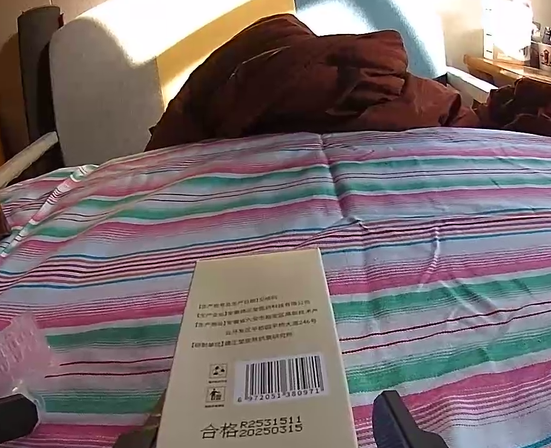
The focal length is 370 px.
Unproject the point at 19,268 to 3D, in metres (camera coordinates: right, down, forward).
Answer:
(-0.219, 0.027, 0.263)

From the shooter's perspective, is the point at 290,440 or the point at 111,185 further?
the point at 111,185

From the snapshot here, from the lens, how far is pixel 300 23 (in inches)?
18.79

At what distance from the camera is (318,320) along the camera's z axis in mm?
111

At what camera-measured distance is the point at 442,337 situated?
0.524 feet

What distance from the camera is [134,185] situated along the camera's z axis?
1.208 feet

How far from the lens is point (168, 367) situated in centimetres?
16.3

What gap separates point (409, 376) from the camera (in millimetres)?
142

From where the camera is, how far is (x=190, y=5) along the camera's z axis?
0.875 metres

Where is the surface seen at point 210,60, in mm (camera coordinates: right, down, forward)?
(-93, -242, 503)

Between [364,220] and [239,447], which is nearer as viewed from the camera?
[239,447]

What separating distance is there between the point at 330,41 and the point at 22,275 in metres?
0.371

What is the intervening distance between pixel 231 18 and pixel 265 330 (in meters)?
0.966

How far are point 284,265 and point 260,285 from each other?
1.3cm

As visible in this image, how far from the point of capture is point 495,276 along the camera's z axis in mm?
194

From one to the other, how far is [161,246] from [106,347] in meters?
0.098

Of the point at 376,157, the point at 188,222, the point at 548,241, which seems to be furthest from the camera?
the point at 376,157

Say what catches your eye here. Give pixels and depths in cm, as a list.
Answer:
- dark brown duvet [312,83]: 38.5 cm
- beige carton [260,381]: 9.4 cm
- headboard [112,71]: 93.8 cm
